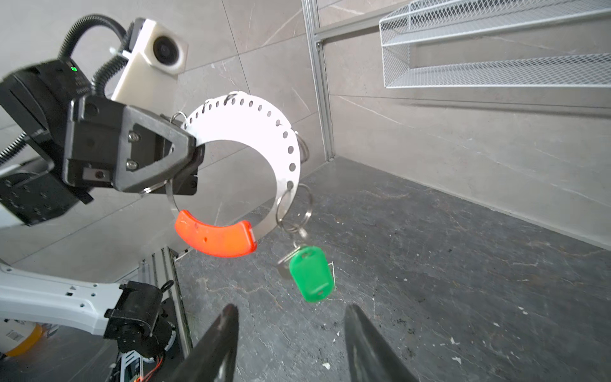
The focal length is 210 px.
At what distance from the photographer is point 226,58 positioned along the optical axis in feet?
2.100

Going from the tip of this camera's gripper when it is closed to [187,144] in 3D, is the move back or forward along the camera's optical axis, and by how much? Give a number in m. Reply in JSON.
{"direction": "forward", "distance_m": 0.056}

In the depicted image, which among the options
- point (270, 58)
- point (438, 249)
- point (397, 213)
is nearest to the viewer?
point (438, 249)

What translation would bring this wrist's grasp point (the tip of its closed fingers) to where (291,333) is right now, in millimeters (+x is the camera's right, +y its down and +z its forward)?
(0, 205, 317)

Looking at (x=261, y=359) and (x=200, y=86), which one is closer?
(x=261, y=359)

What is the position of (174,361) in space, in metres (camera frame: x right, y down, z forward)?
(-0.228, 0.310, 0.416)

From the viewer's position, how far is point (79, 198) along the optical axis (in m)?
0.239

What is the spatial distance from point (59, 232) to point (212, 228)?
707 mm

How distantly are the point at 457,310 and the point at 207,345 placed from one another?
46.6cm

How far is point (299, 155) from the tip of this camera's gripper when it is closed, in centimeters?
6.7

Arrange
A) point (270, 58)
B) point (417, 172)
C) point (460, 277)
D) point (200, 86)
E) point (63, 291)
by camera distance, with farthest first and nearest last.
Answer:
point (270, 58), point (417, 172), point (200, 86), point (460, 277), point (63, 291)

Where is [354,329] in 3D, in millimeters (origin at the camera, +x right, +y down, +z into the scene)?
(23, 48, 80)

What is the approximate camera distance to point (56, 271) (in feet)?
1.909

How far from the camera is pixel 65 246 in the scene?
0.576 meters

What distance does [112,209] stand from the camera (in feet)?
1.996

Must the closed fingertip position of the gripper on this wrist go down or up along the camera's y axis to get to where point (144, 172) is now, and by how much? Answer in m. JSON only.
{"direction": "up", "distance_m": 0.065}

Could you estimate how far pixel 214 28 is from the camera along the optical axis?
23.62 inches

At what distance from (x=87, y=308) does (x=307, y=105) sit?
0.806 m

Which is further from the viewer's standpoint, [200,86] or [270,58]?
[270,58]

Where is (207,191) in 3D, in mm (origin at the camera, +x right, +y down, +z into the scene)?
(-289, 0, 733)

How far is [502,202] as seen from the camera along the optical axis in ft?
1.701

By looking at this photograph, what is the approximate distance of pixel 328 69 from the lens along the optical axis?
0.796 m

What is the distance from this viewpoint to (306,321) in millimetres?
420

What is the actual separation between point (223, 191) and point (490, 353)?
0.736 metres

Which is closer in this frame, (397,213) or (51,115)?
(51,115)

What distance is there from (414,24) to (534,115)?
0.293m

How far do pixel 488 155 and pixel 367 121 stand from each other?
0.351 m
